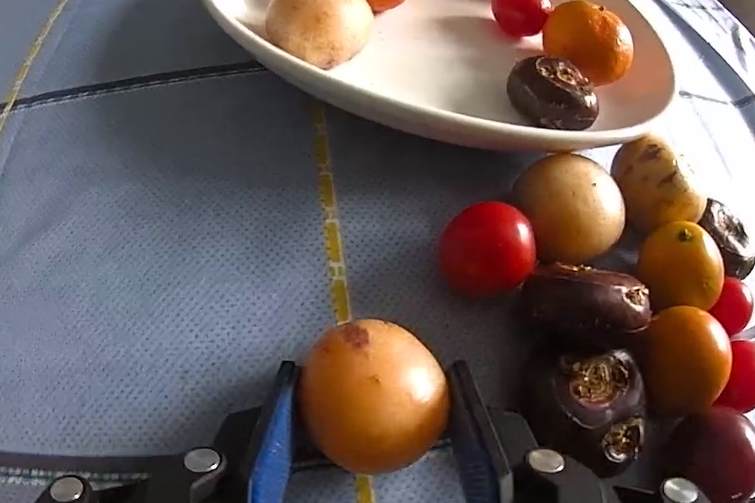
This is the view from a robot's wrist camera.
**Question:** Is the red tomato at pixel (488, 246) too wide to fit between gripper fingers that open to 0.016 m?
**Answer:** Yes.

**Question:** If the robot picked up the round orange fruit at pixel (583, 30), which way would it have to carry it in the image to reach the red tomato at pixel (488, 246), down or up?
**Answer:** Down.

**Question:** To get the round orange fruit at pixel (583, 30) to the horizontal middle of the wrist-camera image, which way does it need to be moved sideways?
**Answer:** Left.

